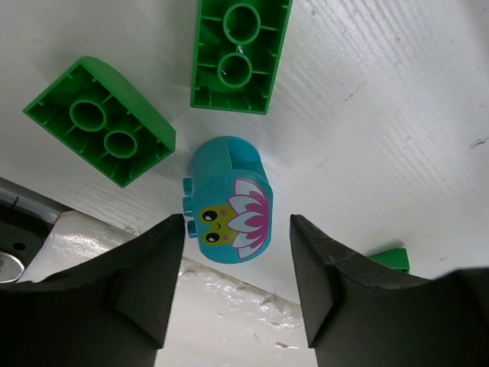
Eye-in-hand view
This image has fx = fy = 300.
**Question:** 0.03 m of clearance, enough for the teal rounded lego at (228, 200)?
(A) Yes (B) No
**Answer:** B

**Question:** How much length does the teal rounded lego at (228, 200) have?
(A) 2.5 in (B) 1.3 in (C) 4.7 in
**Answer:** A

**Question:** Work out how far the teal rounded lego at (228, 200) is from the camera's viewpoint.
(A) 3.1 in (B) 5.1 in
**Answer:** B

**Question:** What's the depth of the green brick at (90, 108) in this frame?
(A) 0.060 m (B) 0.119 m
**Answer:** B

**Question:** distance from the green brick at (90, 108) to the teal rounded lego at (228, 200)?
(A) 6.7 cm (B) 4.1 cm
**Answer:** A

